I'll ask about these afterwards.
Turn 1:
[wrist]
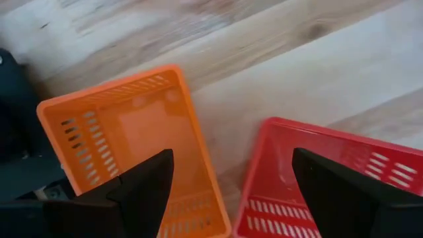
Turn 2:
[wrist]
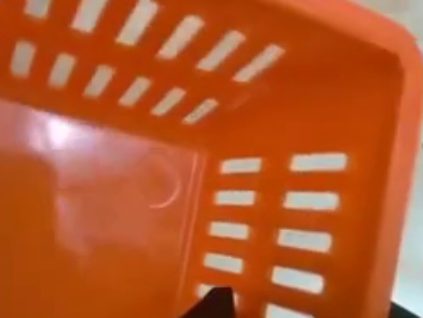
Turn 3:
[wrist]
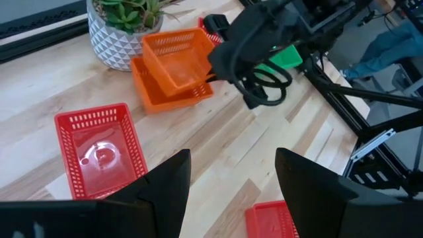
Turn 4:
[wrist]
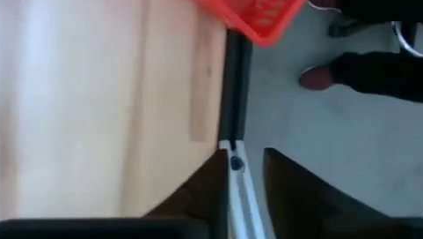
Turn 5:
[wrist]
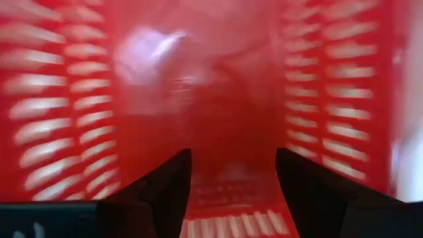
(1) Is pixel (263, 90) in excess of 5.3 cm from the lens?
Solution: Yes
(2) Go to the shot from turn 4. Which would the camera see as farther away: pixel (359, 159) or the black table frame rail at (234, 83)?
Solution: The farther one is pixel (359, 159).
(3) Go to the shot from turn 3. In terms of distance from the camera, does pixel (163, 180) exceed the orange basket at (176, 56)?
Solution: No
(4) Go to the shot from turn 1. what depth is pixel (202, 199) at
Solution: I'd estimate 24.0 cm.
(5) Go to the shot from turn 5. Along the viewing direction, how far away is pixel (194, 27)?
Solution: 11.5 cm from the camera.
